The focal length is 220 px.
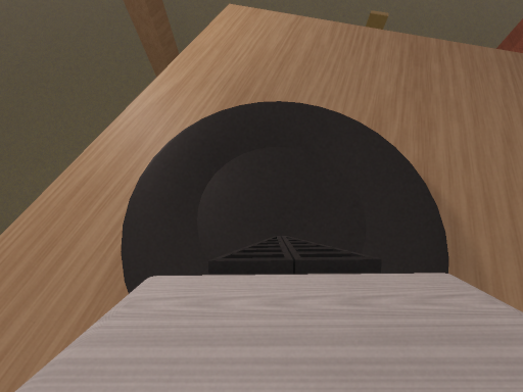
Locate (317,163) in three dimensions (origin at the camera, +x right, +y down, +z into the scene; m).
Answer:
(0.057, -0.033, 0.220)

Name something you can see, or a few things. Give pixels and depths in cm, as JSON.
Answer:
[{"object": "plate", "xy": [279, 192], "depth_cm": 20.4}]

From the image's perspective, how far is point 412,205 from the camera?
18.6 centimetres

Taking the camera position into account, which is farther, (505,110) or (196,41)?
(196,41)

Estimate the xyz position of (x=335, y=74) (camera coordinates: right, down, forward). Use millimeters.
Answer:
(103, -168, 300)

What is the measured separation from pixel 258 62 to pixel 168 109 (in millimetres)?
149

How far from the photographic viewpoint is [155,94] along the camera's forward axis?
279 millimetres

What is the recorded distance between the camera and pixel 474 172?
220mm

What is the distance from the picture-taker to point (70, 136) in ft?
4.992

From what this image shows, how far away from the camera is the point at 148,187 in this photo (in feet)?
0.629

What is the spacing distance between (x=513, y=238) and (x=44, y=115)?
242.5 centimetres

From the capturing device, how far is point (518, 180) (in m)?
0.216

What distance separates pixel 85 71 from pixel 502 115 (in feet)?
8.722

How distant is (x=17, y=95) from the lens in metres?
1.734

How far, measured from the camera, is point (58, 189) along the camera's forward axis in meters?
0.210

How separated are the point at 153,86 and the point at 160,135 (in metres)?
0.093

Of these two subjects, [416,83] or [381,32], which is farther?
[381,32]

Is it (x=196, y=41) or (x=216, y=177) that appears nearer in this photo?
(x=216, y=177)
